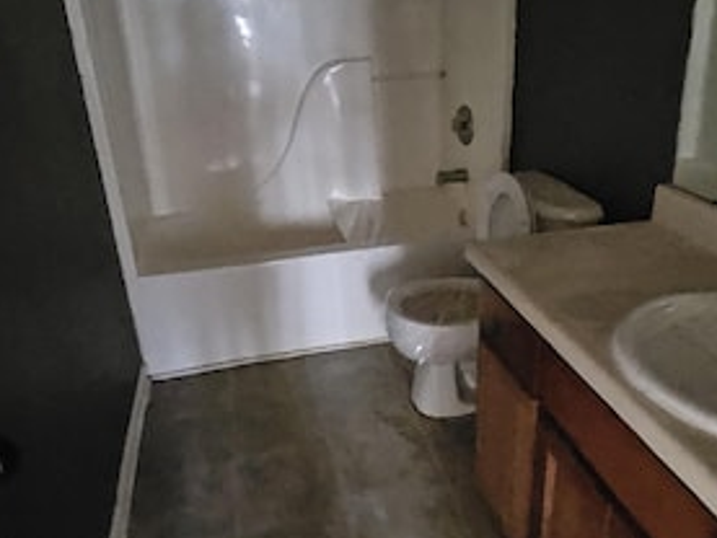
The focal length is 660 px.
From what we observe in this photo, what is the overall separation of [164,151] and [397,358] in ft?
4.99

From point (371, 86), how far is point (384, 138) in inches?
10.2

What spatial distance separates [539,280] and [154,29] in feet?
7.76

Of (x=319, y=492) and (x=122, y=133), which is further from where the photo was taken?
(x=122, y=133)

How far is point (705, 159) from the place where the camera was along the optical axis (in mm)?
1455

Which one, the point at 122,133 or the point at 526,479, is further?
the point at 122,133

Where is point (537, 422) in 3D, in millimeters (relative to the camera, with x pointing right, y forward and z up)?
(380, 1352, -322)

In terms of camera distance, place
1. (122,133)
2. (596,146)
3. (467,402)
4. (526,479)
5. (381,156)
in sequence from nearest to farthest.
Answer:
(526,479) → (596,146) → (467,402) → (122,133) → (381,156)

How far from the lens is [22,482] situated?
1223 mm

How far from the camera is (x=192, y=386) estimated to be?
8.37 ft

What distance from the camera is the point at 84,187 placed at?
6.52 feet

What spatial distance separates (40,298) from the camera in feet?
4.79

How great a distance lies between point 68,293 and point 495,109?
5.38ft

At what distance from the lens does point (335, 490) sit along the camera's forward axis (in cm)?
199

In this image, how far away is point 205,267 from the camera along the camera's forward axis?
255cm

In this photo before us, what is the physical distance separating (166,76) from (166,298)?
3.78 ft

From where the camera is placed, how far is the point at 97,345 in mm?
1937

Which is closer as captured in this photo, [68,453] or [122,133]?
[68,453]

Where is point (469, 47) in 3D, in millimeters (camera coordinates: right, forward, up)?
(493, 2800, 949)

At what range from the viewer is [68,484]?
1.50m

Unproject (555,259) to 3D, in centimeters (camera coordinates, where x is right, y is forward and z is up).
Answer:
(44, 142, 2)

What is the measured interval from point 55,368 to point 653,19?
5.26 feet

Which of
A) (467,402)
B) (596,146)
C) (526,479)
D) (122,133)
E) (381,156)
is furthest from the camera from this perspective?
(381,156)
